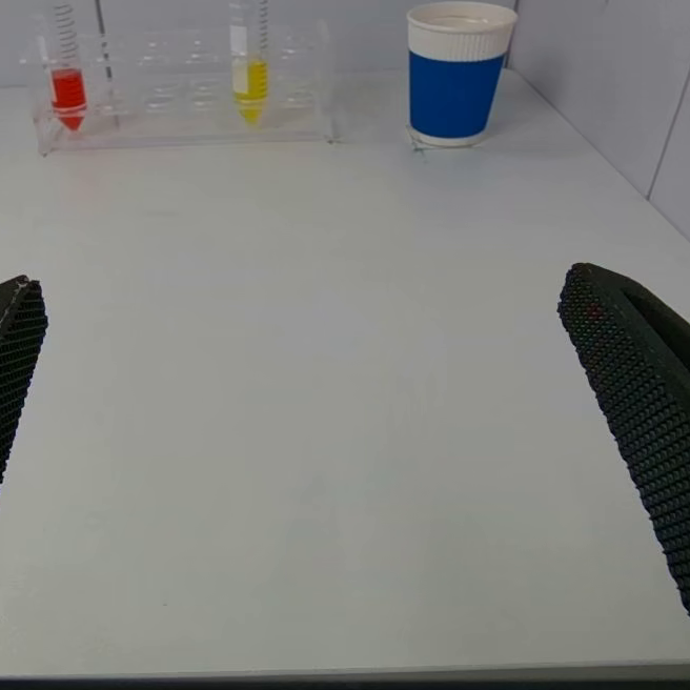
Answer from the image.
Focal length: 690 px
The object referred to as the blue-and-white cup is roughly 0.110 m long.
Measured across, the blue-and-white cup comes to 0.064 m.
